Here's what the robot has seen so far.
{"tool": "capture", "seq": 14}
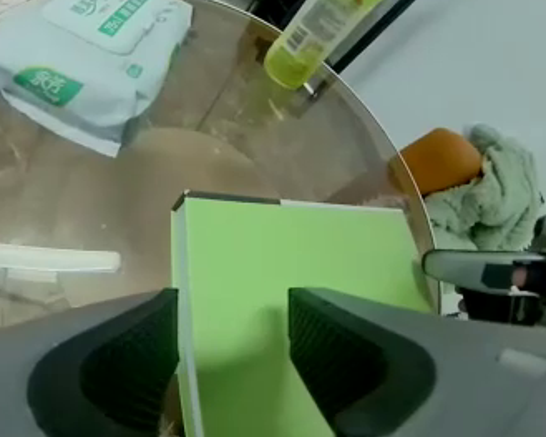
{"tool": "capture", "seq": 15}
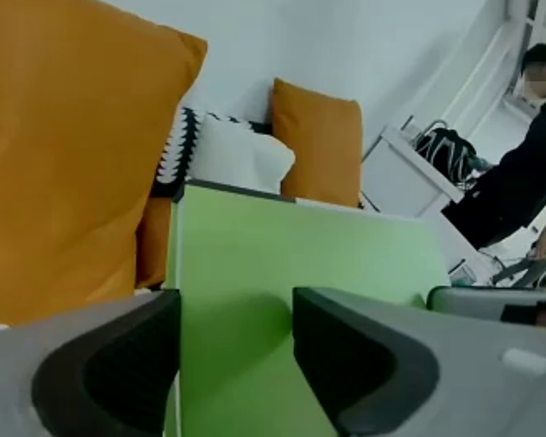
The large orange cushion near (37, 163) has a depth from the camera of 196 mm.
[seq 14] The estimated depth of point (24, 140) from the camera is 97 mm.
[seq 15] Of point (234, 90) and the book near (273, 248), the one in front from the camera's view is the book near (273, 248).
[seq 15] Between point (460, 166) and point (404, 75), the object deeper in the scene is point (460, 166).
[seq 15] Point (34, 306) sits 249 mm from the camera.
